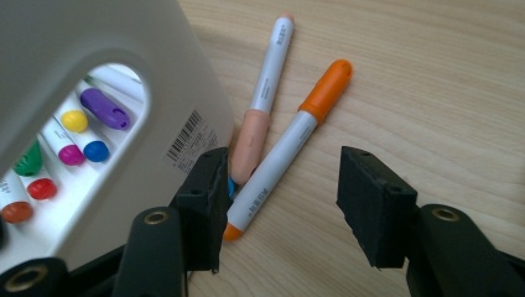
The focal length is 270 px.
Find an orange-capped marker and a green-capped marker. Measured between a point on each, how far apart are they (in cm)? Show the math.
Orange-capped marker: pixel (316, 107), depth ≈ 16.6 cm
Green-capped marker: pixel (27, 166), depth ≈ 18.0 cm
Offset across the image ≈ 19.5 cm
Depth offset = 18.0 − 16.6 = 1.4 cm
Total distance = √(offset across the image² + depth offset²) = √(19.5² + 1.4²) = 19.6 cm
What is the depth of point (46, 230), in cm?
18.4
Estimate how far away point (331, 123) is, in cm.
17.6
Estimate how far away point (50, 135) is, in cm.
19.6
